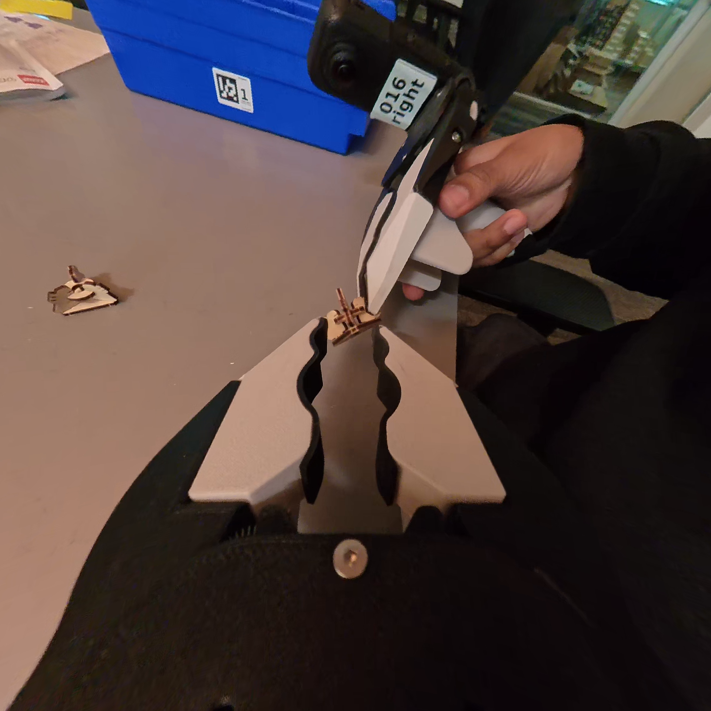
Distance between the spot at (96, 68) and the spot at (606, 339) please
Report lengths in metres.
Approx. 0.622 metres.
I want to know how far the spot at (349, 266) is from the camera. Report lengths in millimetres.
Approx. 255 millimetres.
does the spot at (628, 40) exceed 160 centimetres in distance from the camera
Yes.
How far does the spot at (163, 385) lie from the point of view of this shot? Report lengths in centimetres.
Approx. 17.3 centimetres.
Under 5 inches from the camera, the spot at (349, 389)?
No.
